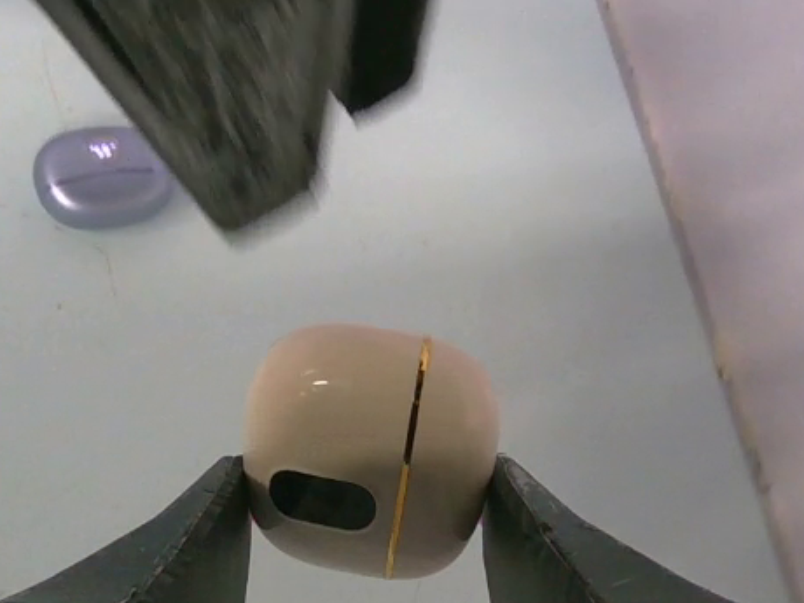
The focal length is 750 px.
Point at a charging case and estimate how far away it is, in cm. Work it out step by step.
Location: (373, 444)
Opposite edges: (246, 429), (492, 473)
Apparent size = sqrt((492 - 246)^2 + (473 - 429)^2) = 250 px
Real size: about 4.3 cm
Depth = focal length * real size / apparent size = 750 * 4.3 / 250 = 12.9 cm
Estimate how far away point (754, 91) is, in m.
0.502
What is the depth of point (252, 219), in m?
0.085
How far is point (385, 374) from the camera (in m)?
0.123
